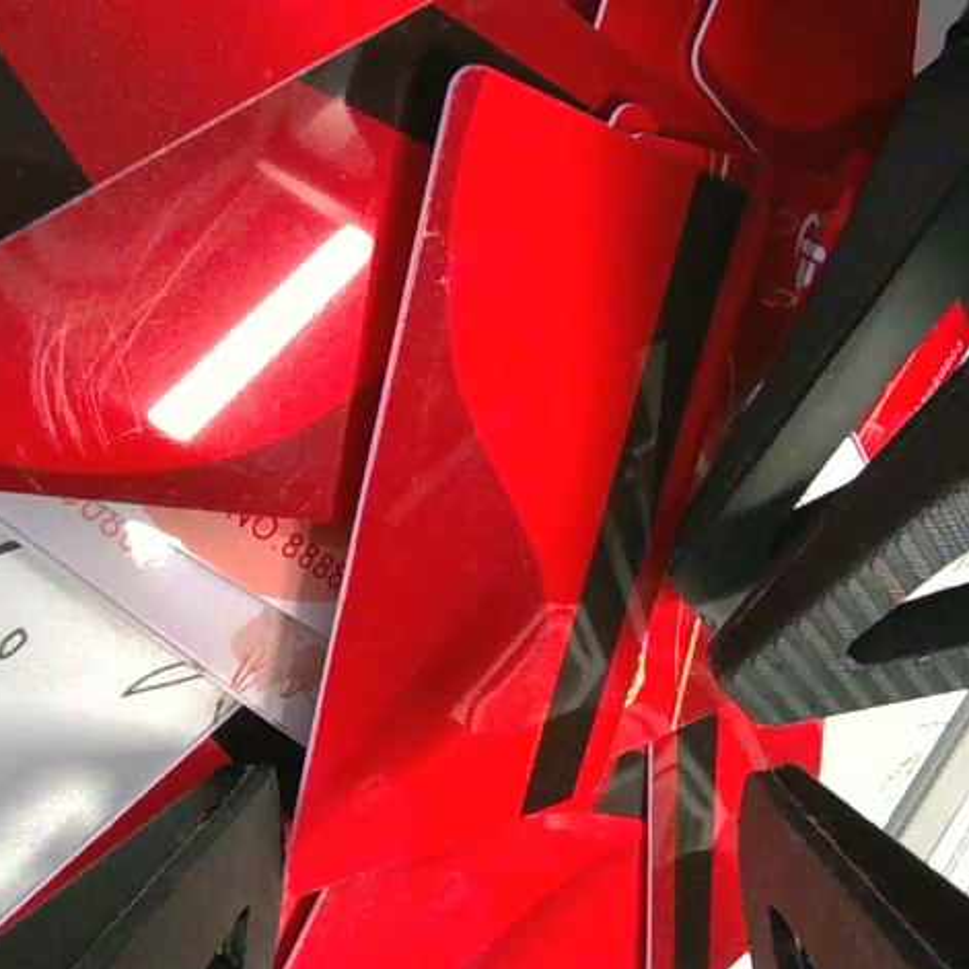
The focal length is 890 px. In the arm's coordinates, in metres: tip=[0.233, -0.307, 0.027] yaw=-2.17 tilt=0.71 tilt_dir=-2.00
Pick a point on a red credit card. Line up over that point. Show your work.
Red credit card: at (587, 247)
Where the gripper would land: (433, 750)
Error right in the image ≈ 0.019 m
Error up in the image ≈ 0.057 m
Image right, in the arm's axes = (cos(yaw), sin(yaw)) = (cos(-2.17), sin(-2.17)) = (-0.564, -0.826)
Image up, in the arm's axes = (-sin(yaw), cos(yaw)) = (0.826, -0.564)
Move = error right × image right + error up × image up = 0.019 × (-0.564, -0.826) + 0.057 × (0.826, -0.564) = (0.036, -0.048) m
Goal = tip + move = (0.233, -0.307) + (0.036, -0.048) = (0.269, -0.355) m
Length of the move = √(0.036² + (-0.048)²) = 0.060 m
Already lined up (within 0.02 m)? 0.060 ≥ 0.02, so no
